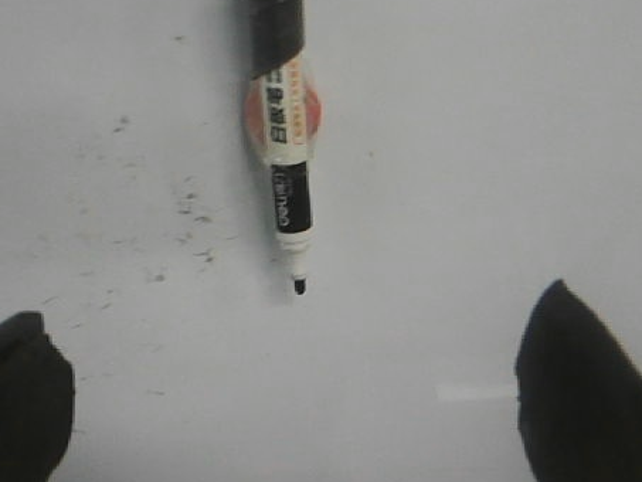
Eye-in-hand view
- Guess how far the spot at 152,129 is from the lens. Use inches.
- 10.8in
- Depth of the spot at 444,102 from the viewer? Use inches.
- 11.0in
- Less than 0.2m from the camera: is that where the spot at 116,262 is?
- no
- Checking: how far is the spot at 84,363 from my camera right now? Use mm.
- 310mm
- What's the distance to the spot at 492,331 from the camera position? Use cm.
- 32.1cm
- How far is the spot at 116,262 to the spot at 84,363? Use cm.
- 5.2cm
